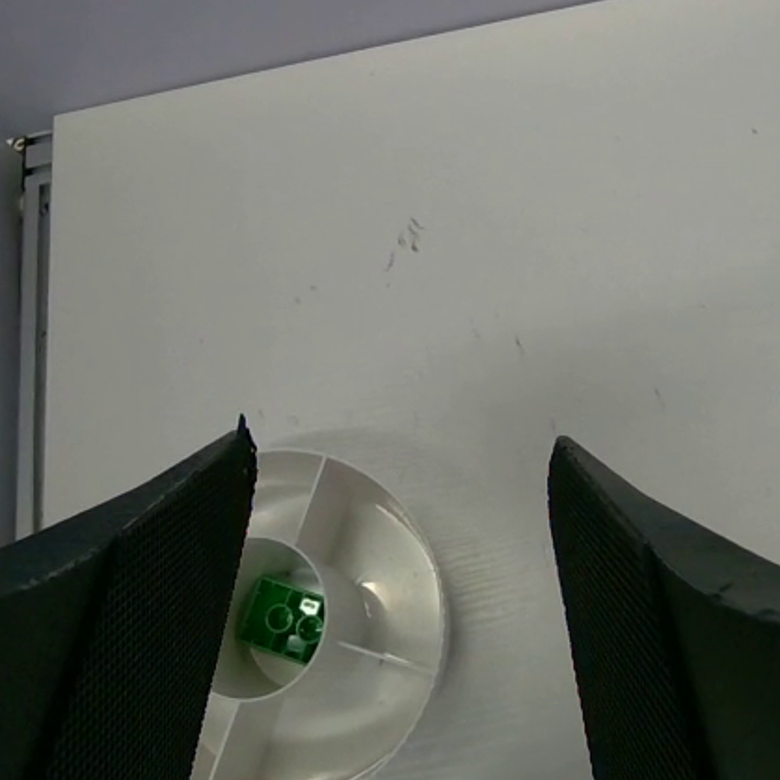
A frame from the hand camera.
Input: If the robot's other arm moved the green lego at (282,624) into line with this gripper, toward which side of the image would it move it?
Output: right
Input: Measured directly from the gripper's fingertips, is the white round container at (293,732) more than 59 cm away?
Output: nope
